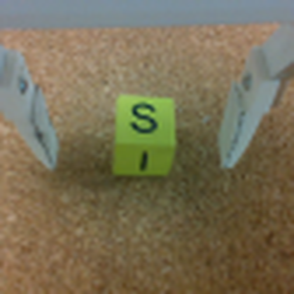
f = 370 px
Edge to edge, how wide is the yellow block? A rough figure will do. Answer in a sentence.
The true width of the yellow block is 0.03 m.
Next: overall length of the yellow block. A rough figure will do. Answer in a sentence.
Judging from the image, the yellow block is about 0.05 m long.
